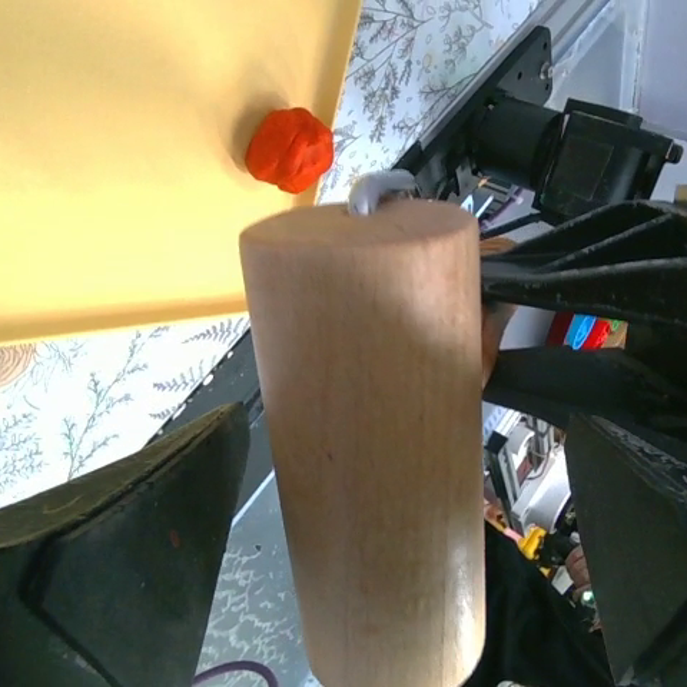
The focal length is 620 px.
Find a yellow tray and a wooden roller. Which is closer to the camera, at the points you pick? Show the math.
Yellow tray: pixel (46, 199), depth ≈ 25.8 cm
Wooden roller: pixel (362, 282), depth ≈ 9.0 cm
Comparison: 9.0 < 25.8
Closer to the camera: wooden roller
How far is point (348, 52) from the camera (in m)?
0.34
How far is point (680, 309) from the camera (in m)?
0.15
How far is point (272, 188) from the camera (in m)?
0.35
